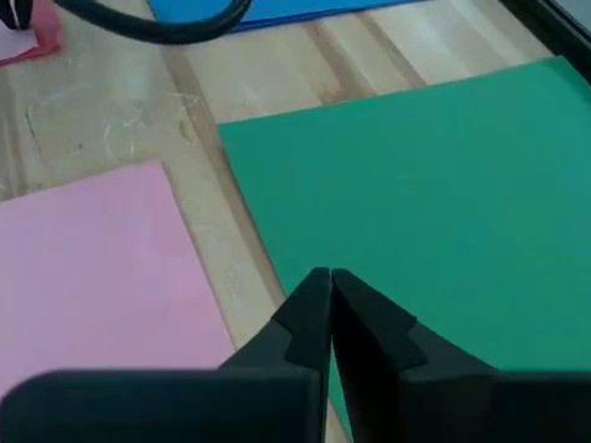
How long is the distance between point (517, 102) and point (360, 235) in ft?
0.60

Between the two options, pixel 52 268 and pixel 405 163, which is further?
pixel 405 163

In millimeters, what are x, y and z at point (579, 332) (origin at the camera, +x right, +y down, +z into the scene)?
(156, 61, 218)

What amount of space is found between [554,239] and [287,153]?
0.17 metres

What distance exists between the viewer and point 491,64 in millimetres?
324

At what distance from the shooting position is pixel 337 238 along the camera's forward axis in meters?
0.23

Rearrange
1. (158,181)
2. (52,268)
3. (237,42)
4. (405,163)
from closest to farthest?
(52,268)
(158,181)
(405,163)
(237,42)

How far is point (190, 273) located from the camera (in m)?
0.20

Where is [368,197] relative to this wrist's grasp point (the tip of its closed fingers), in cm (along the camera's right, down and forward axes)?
(3.2, -3.3, 13.3)

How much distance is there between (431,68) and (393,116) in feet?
0.22

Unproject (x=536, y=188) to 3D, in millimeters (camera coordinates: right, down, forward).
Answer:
(160, -22, 265)

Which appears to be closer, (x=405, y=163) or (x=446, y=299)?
(x=446, y=299)

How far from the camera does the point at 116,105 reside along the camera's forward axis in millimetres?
249

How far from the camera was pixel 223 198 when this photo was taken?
0.23m

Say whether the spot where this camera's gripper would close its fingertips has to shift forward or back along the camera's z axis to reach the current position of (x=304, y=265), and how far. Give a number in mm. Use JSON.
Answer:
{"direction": "forward", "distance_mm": 105}

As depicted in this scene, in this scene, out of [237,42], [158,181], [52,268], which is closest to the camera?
[52,268]

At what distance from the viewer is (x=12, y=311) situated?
18.2 cm

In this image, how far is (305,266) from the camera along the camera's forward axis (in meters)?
0.21

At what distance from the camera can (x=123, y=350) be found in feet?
0.59

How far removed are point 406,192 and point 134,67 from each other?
196 mm

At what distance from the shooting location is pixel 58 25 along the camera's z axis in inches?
10.88

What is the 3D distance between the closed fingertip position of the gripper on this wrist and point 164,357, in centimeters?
11.1

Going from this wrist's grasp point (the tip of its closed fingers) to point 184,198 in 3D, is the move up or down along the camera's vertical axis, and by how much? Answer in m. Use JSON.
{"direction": "up", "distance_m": 0.031}

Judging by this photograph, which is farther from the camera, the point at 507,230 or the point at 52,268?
the point at 507,230

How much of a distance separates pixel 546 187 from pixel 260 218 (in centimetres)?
19.3

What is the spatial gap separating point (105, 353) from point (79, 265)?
4.6 centimetres

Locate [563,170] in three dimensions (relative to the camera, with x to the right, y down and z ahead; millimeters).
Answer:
(187, -36, 277)
